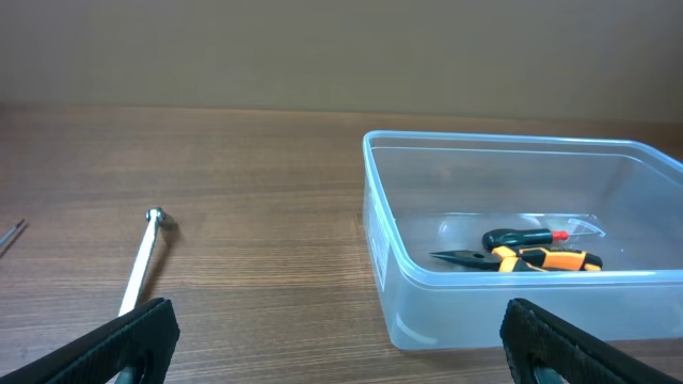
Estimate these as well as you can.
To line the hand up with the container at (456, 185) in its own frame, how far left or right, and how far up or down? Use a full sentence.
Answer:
To center the container at (456, 185) on the tool axis, the gripper moves 0.122 metres right and 0.084 metres down.
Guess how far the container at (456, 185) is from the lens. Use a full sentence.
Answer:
The range from the camera to the container is 0.371 metres.
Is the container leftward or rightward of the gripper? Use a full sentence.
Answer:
The container is positioned to the gripper's right.
